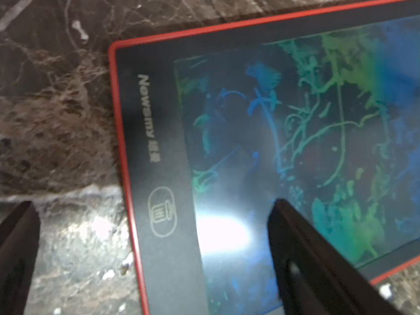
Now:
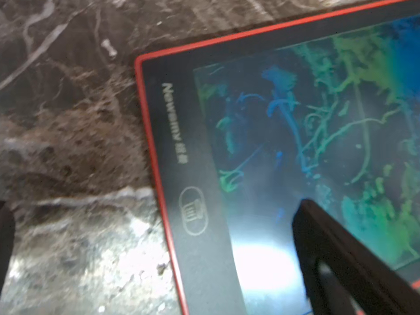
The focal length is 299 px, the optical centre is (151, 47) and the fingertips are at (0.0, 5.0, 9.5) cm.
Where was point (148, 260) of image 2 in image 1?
[111, 261]
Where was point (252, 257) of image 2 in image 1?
[219, 256]
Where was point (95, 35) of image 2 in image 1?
[65, 15]
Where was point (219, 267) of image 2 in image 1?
[185, 268]
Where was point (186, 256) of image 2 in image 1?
[151, 258]
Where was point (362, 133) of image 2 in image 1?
[339, 136]
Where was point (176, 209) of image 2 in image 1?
[144, 209]
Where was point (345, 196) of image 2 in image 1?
[316, 198]
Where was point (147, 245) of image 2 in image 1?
[110, 246]
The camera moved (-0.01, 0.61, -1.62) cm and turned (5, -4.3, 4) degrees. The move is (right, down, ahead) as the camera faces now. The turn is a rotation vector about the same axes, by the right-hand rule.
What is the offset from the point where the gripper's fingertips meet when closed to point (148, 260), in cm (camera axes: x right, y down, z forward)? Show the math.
In image 1: (111, 261)
Lens distortion: small
Without the rotation = (111, 261) rotated by (-5, 4.3, -4) degrees = (149, 303)
Shift in y = 303 - 260 = 43 px
Pixels from centre = 303 - 47 = 256 px
Depth = (focal length × move down - pixels from centre × move ahead) / shift = (299 × 0.61 - 256 × (-1.62)) / 43 = (182.39 - (-414.72)) / 43 = 597.11 / 43 = 13.9 cm
Right of the camera ≈ -0.1 cm
Down from the camera ≈ 9.3 cm
From the fingertips = (right, down, depth) - fingertips = (-0.1, 9.3, 13.9) - (0.0, 5.0, 9.5) = (-0.1, 4.3, 4.4) cm
Between the fingers? no
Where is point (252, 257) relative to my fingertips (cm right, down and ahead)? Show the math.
In image 1: (219, 256)
Lens distortion: small
Without the rotation = (219, 256) rotated by (-5, 4.3, -4) degrees = (266, 296)
Shift in y = 296 - 257 = 39 px
Pixels from centre = 296 - 47 = 249 px
Depth = (focal length × move down - pixels from centre × move ahead) / shift = (299 × 0.61 - 249 × (-1.62)) / 39 = (182.39 - (-403.38)) / 39 = 585.77 / 39 = 15.0 cm
Right of the camera ≈ 5.1 cm
Down from the camera ≈ 9.9 cm
From the fingertips = (right, down, depth) - fingertips = (5.1, 9.9, 15.0) - (0.0, 5.0, 9.5) = (5.1, 4.9, 5.5) cm
Between the fingers? no
